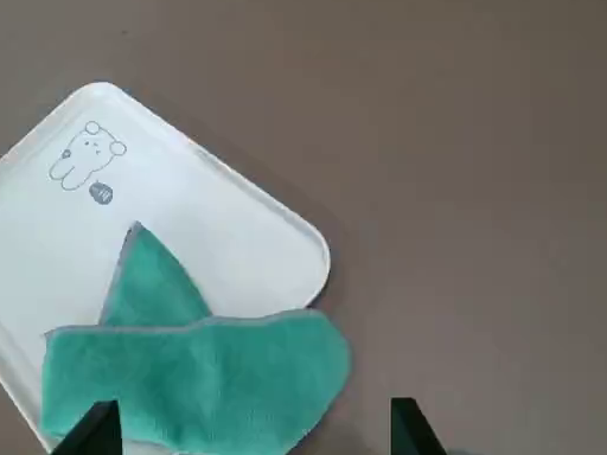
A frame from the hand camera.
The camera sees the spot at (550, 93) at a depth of 343 mm.
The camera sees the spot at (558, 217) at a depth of 300 mm.
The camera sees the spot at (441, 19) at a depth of 394 mm.
